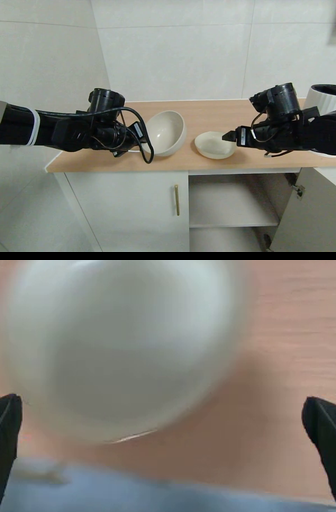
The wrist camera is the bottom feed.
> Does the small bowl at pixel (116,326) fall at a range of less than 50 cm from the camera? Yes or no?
yes
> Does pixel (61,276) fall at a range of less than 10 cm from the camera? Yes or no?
no
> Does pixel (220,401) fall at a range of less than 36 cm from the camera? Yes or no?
yes
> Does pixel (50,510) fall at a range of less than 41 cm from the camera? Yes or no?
no
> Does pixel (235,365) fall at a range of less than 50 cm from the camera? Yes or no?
yes
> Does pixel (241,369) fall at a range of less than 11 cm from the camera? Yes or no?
no
